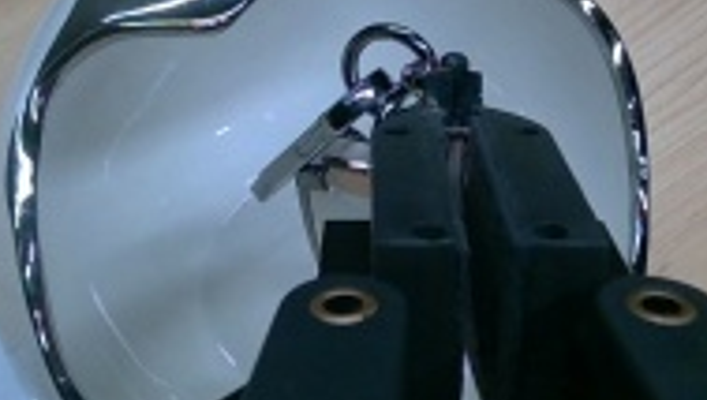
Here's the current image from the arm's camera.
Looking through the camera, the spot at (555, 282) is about 81 mm away.
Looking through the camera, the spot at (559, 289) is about 82 mm away.
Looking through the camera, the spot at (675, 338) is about 70 mm away.
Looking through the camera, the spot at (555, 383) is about 84 mm away.
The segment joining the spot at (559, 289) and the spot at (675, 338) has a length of 14 mm.
